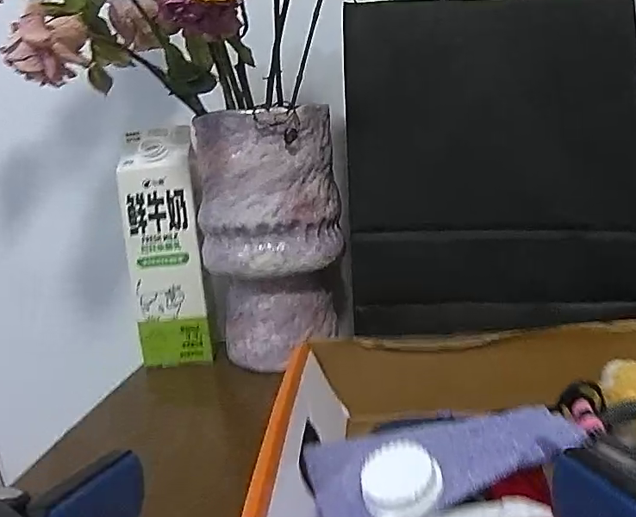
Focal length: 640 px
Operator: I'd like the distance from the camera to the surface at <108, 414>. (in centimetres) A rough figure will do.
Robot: approx. 54 cm
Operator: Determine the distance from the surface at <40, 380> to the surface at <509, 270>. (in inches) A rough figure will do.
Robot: approx. 25 in
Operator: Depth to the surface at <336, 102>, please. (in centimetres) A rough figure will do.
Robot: approx. 65 cm
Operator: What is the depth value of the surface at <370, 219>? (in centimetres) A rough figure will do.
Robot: approx. 56 cm
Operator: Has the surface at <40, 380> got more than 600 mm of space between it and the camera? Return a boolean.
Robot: true
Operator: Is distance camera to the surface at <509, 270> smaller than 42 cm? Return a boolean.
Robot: false
